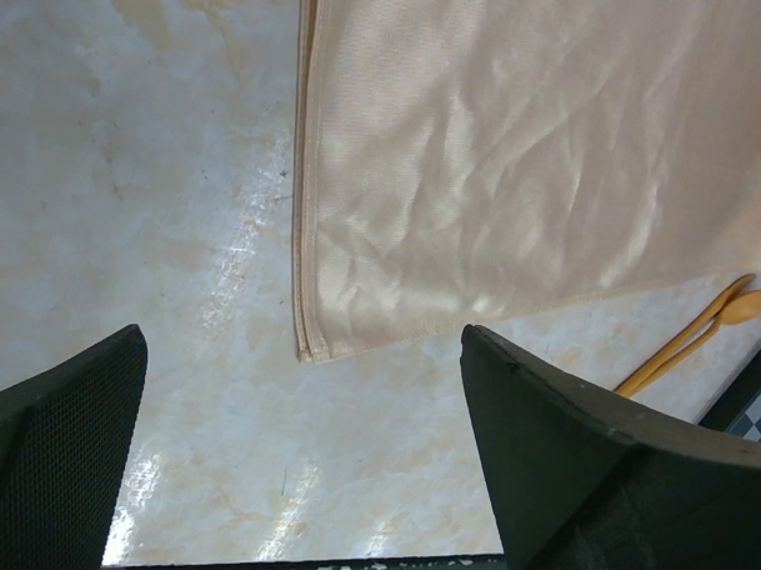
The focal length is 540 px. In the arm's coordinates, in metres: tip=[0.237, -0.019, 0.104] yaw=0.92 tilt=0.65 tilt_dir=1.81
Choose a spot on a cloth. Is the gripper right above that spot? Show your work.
Cloth: at (561, 135)
Spot straight below the gripper: (209, 242)
Gap right in the image ~ 0.195 m
Gap up in the image ~ 0.033 m
Image right, in the arm's axes = (cos(yaw), sin(yaw)) = (cos(0.92), sin(0.92)) = (0.606, 0.796)
Image up, in the arm's axes = (-sin(yaw), cos(yaw)) = (-0.796, 0.606)
Move = gap right * image right + gap up * image up = 0.195 * (0.606, 0.796) + 0.033 * (-0.796, 0.606) = (0.092, 0.175) m
Goal = tip + move = (0.237, -0.019) + (0.092, 0.175) = (0.329, 0.156) m
Length of the move = sqrt(0.092**2 + 0.175**2) = 0.198 m
Lined up (within 0.02 m)? 0.198 >= 0.02, so no
